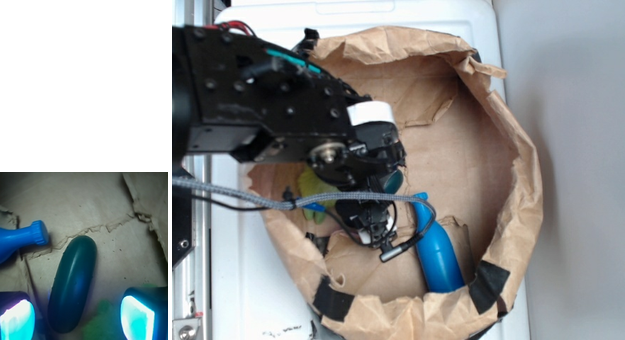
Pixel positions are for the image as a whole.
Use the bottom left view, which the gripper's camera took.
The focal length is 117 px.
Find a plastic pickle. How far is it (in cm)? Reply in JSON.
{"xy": [72, 283], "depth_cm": 7.5}
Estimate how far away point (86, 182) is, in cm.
9.8
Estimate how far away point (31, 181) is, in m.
0.103
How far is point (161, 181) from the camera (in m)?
0.086
